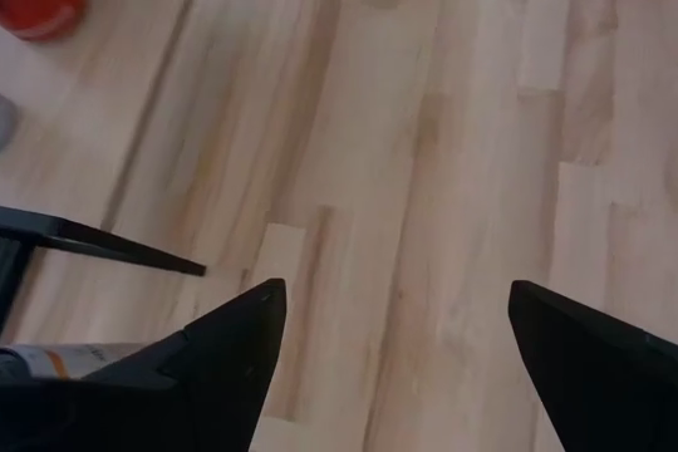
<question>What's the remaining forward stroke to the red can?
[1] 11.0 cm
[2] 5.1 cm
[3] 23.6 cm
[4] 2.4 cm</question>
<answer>3</answer>
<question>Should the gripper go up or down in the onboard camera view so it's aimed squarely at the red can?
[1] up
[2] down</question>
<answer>1</answer>
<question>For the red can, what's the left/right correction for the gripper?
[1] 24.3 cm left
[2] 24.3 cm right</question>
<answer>1</answer>
